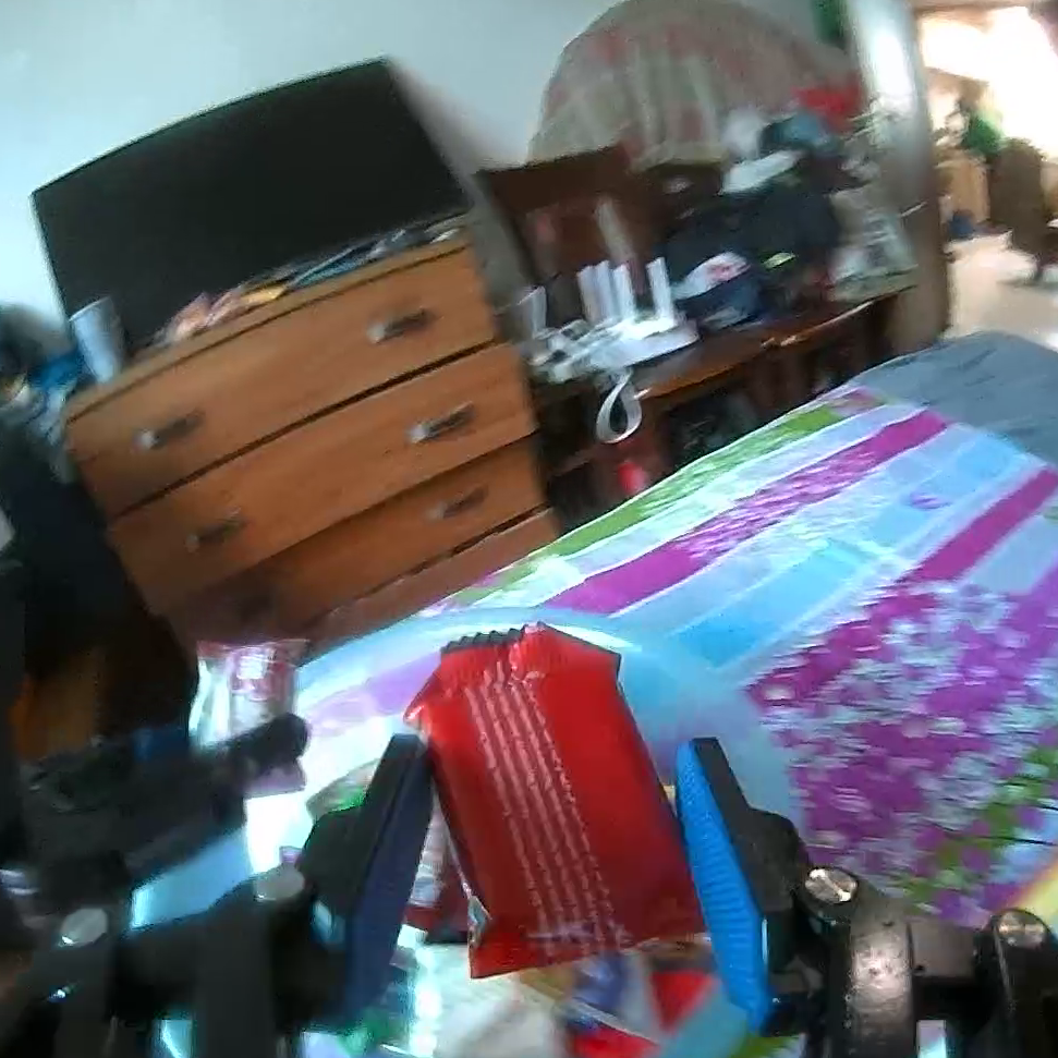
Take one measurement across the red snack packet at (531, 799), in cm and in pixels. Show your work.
Real span ≈ 3.7 cm
Edges: (447, 821), (654, 768)
Apparent span = √((654 - 447)² + (821 - 768)²) = 214 px
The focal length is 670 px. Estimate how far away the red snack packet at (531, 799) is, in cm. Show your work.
Distance = focal length × real span / apparent span = 670 × 3.7 / 214 = 11.6 cm
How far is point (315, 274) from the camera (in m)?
1.06
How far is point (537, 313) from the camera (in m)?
1.40
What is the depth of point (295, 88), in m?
1.09
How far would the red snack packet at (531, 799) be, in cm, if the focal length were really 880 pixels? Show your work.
Distance = focal length × real span / apparent span = 880 × 3.7 / 214 = 15.2 cm
